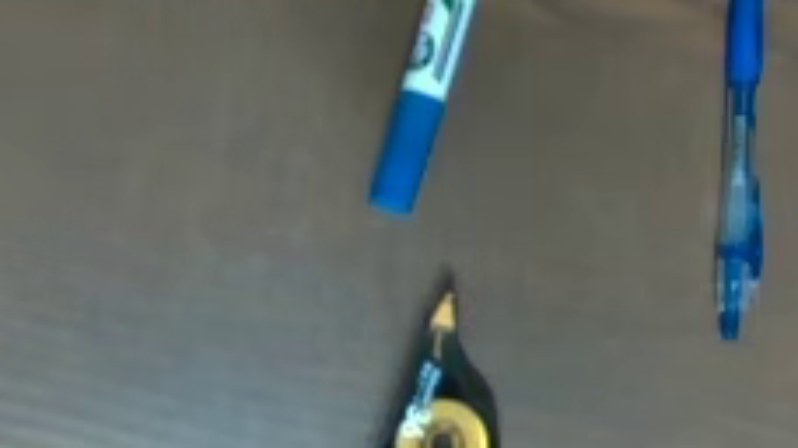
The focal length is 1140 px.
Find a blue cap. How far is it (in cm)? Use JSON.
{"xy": [411, 134], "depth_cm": 37.0}
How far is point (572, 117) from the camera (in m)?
0.389
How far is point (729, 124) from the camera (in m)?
0.397
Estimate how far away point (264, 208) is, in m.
0.370
